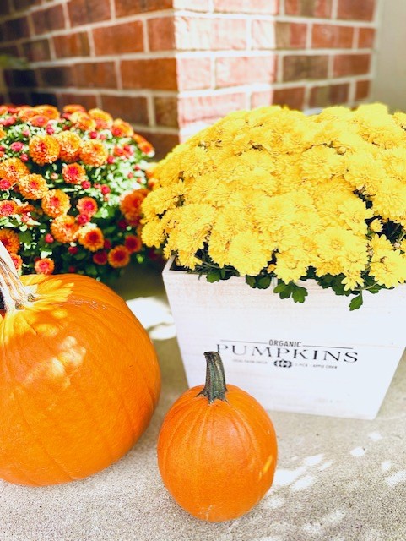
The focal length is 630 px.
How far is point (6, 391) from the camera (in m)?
0.748
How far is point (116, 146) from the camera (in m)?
1.107
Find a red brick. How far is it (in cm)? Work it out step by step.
Pixel: (210, 33)
Opposite edges: (175, 33), (246, 34)
Span in the image = sqrt((246 - 175)**2 + (34 - 33)**2) = 71 px
Physical span ~ 12.9 cm
Depth = focal length * physical span / span in the image = 630 * 12.9 / 71 = 114.5 cm
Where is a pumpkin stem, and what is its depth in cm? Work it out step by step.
Pixel: (213, 378)
Opposite edges: (213, 352), (213, 401)
Span in the image = 401 - 352 = 49 px
Physical span ~ 5.9 cm
Depth = focal length * physical span / span in the image = 630 * 5.9 / 49 = 75.9 cm
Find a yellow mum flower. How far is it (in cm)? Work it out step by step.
Pixel: (248, 254)
Opposite edges: (239, 233), (257, 274)
Span in the image = sqrt((257 - 239)**2 + (274 - 233)**2) = 45 px
Physical span ~ 5.2 cm
Depth = focal length * physical span / span in the image = 630 * 5.2 / 45 = 72.8 cm
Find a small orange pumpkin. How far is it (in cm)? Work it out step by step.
Pixel: (217, 448)
Opposite edges: (213, 352), (219, 521)
Span in the image = sqrt((219 - 213)**2 + (521 - 352)**2) = 169 px
Physical span ~ 20.0 cm
Depth = focal length * physical span / span in the image = 630 * 20.0 / 169 = 74.6 cm
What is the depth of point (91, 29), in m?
1.293
